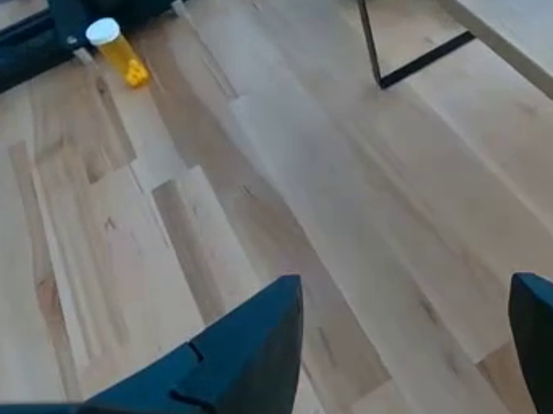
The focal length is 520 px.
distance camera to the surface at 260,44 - 49.6 centimeters.
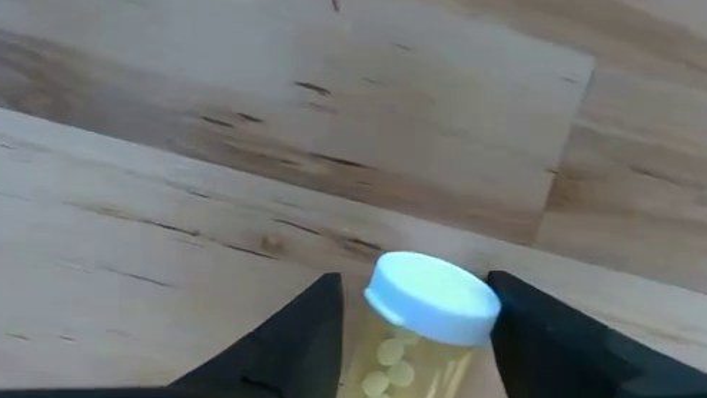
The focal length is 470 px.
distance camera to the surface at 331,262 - 10.7 centimeters.
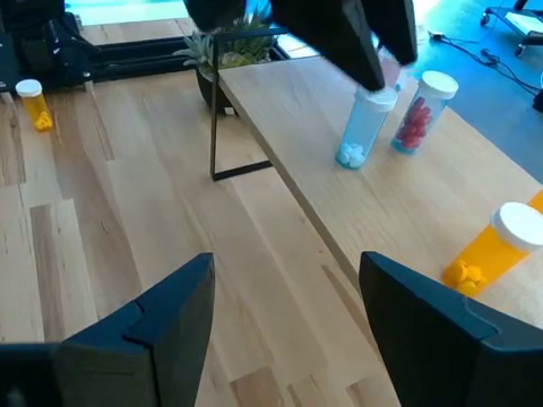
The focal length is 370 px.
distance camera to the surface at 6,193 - 38.9 centimeters.
